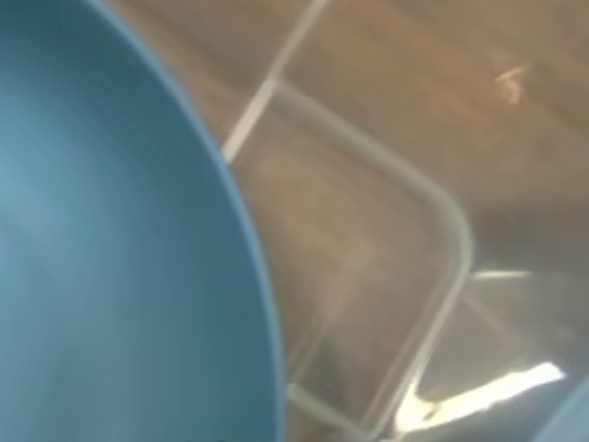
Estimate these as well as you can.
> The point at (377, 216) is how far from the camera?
About 0.208 metres.
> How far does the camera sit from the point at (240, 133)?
Depth: 0.197 metres.
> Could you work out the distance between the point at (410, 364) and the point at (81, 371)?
0.101 metres
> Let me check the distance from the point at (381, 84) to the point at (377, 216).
The distance is about 0.038 metres.
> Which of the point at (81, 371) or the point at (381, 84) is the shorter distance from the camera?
The point at (81, 371), by the look of it.
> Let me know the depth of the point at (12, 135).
0.139 metres from the camera.
